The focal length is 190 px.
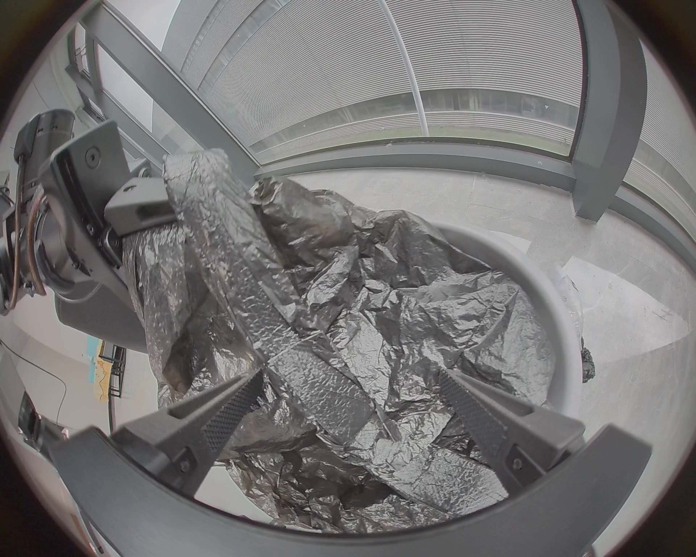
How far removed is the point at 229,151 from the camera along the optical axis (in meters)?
0.83
